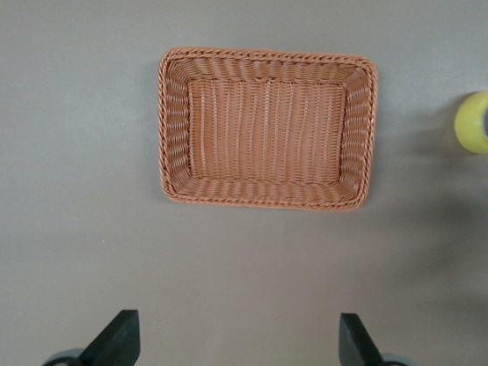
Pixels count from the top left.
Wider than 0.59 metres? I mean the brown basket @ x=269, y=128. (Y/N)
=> N
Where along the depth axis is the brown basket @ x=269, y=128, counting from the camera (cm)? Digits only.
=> 59.9
